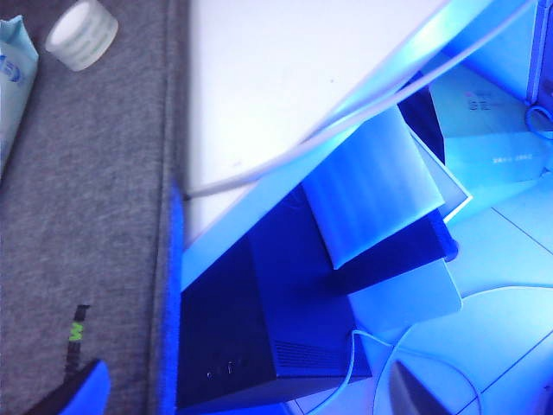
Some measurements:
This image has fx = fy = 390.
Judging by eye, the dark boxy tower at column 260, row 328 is 0.493 m from the camera.
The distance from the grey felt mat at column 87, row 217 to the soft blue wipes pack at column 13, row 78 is 0.150 m.
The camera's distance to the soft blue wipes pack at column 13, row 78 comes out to 0.277 m.
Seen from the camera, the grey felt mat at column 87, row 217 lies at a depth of 0.204 m.
